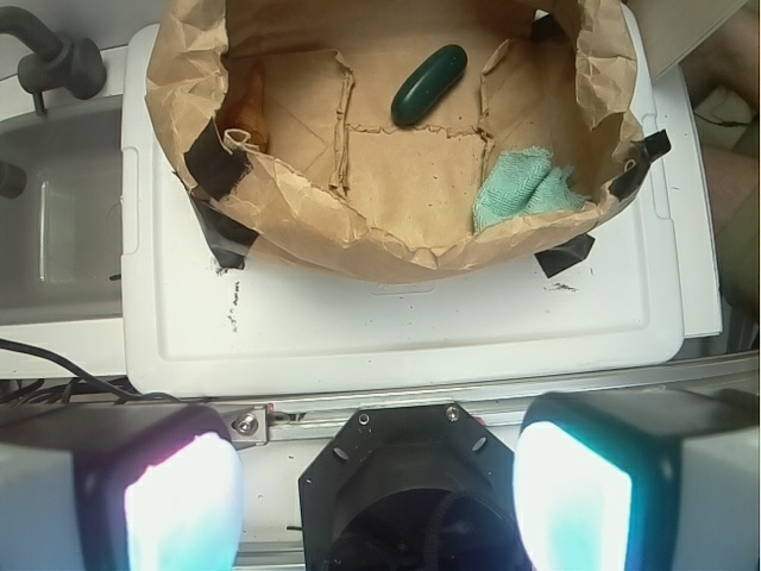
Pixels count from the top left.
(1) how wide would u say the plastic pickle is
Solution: 3cm.
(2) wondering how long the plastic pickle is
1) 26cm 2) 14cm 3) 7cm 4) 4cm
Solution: 3
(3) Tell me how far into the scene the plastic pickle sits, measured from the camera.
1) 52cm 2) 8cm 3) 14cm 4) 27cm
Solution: 4
